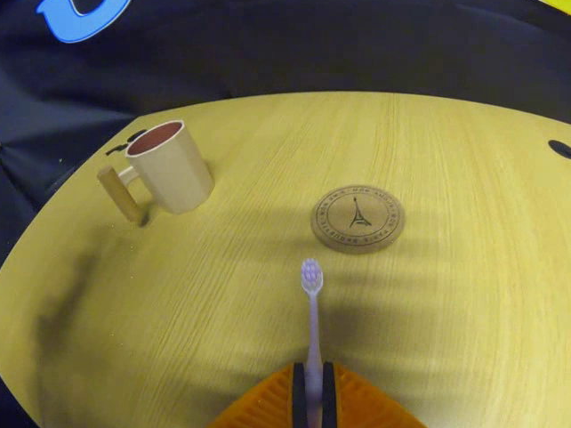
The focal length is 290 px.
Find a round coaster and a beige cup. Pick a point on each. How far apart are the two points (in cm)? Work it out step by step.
Round coaster: pixel (357, 213), depth ≈ 28.3 cm
Beige cup: pixel (164, 157), depth ≈ 26.5 cm
Difference across the image ≈ 21.3 cm
Depth difference = 28.3 − 26.5 = 1.8 cm
Straight-line distance = √(difference across the image² + depth difference²) = √(21.3² + 1.8²) = 21.4 cm
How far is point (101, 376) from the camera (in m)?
0.207
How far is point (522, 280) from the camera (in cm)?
20.6
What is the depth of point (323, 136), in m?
0.388
